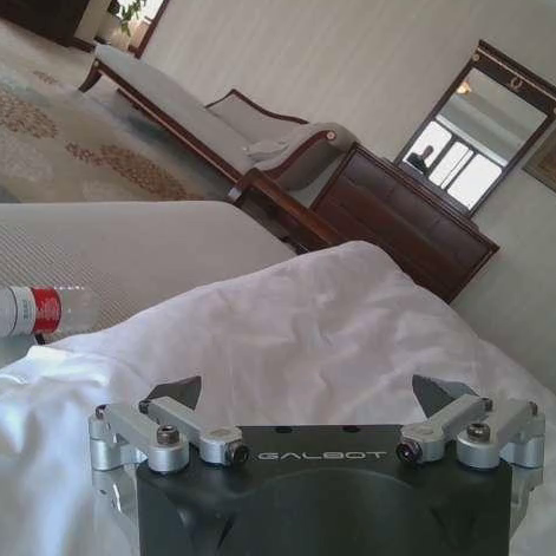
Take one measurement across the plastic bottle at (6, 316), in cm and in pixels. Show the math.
Physical size ≈ 5.8 cm
Opposite edges: (5, 288), (7, 335)
Apparent size = sqrt((7 - 5)^2 + (335 - 288)^2) = 47 px
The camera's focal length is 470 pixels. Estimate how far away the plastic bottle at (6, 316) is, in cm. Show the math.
Distance = focal length * physical size / apparent size = 470 * 5.8 / 47 = 58.0 cm
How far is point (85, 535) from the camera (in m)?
0.275
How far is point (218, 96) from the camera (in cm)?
378.0
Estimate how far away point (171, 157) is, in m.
3.328
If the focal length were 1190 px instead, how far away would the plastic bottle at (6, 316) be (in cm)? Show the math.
Distance = focal length * physical size / apparent size = 1190 * 5.8 / 47 = 146.9 cm
